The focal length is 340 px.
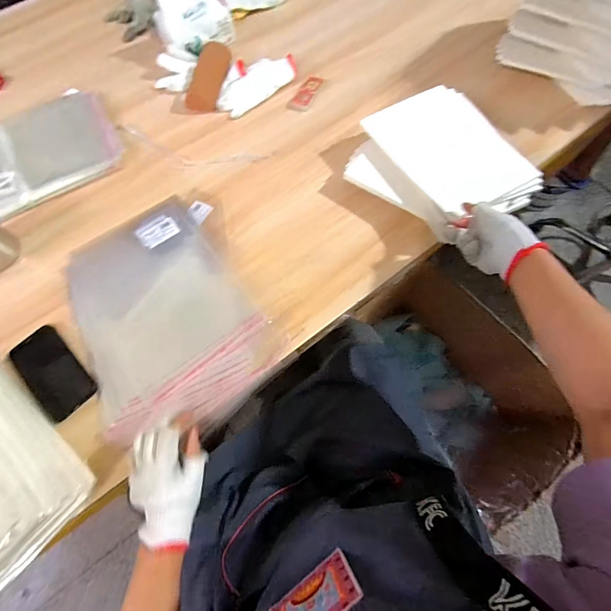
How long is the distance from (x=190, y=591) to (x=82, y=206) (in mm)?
661

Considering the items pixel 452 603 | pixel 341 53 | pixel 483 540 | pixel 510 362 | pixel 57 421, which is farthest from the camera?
pixel 510 362

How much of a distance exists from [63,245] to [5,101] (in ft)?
1.34

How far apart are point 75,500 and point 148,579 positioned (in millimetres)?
130

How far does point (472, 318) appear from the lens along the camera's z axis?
3.690 feet

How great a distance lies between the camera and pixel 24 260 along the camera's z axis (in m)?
0.62

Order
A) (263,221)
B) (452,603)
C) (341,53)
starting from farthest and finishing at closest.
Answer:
(341,53) > (263,221) > (452,603)

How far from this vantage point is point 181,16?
0.71 meters

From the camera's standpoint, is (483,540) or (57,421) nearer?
(483,540)

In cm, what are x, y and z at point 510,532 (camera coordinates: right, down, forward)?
(43.3, 48.0, 72.7)

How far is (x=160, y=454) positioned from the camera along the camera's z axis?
15.91 inches

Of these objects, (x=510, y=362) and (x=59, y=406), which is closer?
(x=59, y=406)

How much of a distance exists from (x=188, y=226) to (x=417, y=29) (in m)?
0.78

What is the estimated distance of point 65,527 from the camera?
0.46m

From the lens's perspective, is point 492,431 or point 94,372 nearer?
point 94,372

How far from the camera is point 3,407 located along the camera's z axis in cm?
42.9

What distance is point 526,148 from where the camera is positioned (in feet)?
2.11

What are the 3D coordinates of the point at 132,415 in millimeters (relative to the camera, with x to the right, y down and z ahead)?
(-251, 160, 500)

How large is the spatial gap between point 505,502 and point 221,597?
0.66 meters

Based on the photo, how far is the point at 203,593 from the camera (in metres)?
0.49

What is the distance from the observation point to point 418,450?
52.4cm

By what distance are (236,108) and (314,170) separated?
23.3 cm

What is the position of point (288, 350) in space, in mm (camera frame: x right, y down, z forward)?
(-27, 69, 533)
